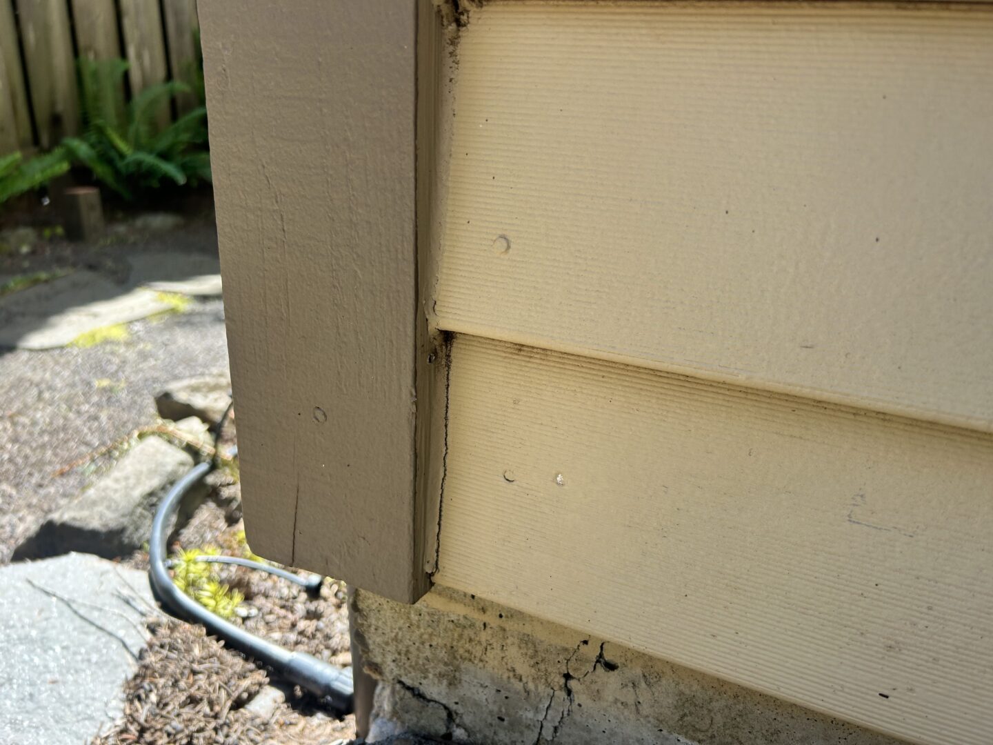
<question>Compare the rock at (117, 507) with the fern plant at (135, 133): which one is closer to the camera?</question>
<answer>the rock</answer>
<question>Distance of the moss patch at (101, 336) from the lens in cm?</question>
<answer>approx. 213 cm</answer>
